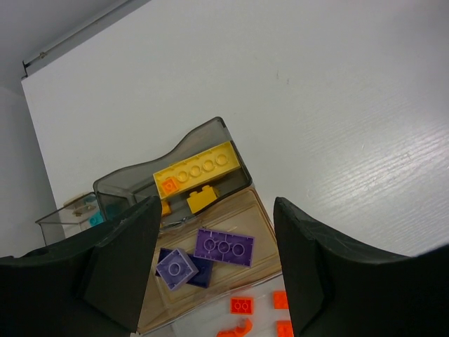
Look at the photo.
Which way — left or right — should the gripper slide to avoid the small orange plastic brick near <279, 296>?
left

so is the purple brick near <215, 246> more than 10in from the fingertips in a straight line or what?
Nope.

